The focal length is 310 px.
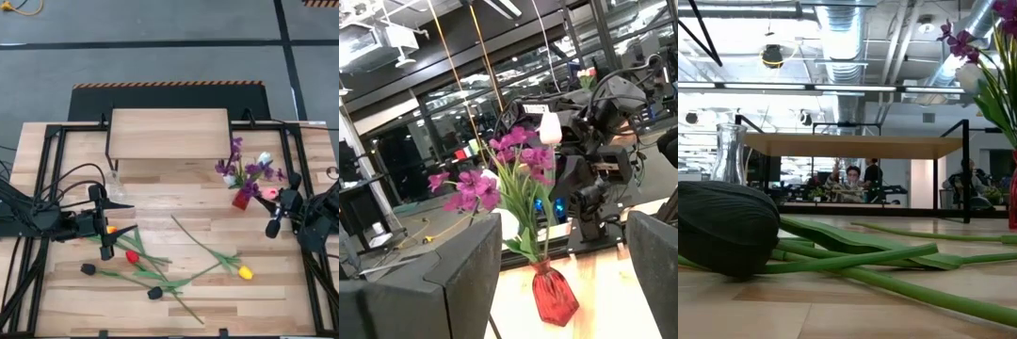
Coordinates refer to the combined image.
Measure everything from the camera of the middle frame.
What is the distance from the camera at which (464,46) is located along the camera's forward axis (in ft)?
15.000

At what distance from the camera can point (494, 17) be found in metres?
4.381

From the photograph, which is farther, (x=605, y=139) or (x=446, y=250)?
(x=605, y=139)

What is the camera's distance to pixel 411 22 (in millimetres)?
4431

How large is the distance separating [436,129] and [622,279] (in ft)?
15.313

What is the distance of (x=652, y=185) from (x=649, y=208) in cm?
209.4

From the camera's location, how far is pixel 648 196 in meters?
2.404

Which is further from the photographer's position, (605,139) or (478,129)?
(478,129)

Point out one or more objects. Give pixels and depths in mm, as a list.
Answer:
- table [659, 296]: 79 mm

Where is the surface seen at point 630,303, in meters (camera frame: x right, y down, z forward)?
(0.195, 0.214, 0.466)

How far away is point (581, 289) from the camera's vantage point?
21.62 inches

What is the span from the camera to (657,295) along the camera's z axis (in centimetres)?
8.0

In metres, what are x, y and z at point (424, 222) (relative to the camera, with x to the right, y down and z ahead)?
(-1.189, 0.771, 4.538)

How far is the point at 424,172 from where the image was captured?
16.719 ft

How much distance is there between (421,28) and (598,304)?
4963 mm

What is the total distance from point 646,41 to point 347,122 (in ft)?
15.392

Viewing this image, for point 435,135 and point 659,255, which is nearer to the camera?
point 659,255

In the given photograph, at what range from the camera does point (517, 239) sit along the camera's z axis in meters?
0.415
